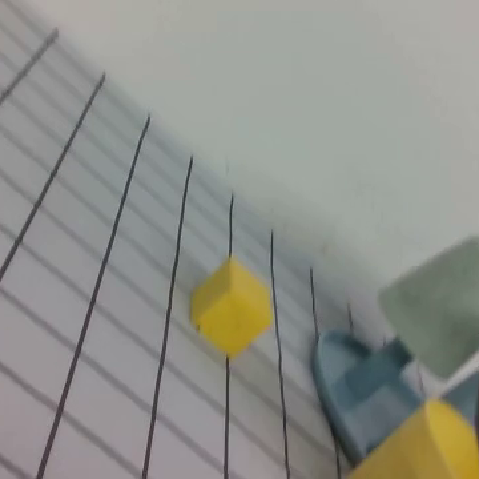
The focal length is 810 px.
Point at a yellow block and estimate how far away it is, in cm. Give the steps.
Location: (230, 305)
Edge pixels: (202, 335), (261, 281)
Size in the image = sqrt((261 - 202)**2 + (335 - 281)**2) = 80 px
True size ~ 4.8 cm
Distance = focal length * true size / size in the image = 810 * 4.8 / 80 = 48.6 cm
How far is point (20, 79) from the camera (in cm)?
51.8
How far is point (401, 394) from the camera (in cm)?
64.0
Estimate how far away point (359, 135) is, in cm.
67.3
